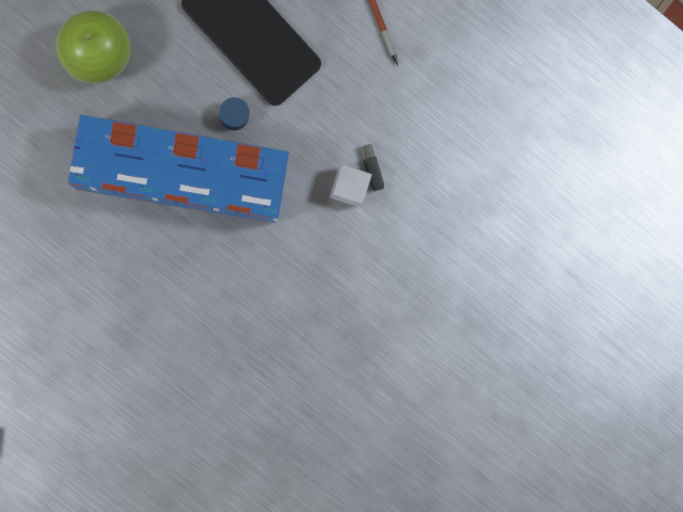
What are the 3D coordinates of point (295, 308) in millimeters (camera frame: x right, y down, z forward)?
(-52, 59, 1111)

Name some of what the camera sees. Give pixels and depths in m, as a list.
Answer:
- cube [350, 186]: 1.090 m
- cylinder [234, 113]: 1.088 m
- plug [372, 168]: 1.118 m
- box [177, 169]: 1.035 m

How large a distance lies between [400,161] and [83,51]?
14.35 inches

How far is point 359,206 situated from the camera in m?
1.118

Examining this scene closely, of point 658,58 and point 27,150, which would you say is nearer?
point 27,150

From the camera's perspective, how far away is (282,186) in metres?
1.048

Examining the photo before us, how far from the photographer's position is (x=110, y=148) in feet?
3.371

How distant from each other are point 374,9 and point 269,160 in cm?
22.8

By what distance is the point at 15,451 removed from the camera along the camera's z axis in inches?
42.04

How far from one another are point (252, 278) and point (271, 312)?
0.043m

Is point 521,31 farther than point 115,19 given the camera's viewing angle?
Yes

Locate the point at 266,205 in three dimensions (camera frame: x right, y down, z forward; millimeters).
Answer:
(-79, -53, 1045)

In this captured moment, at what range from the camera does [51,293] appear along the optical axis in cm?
108.0

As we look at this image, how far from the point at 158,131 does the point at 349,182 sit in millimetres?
212

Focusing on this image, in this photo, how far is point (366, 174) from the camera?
109.3 cm

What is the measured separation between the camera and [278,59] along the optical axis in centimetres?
111.3

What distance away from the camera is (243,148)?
104.4 cm
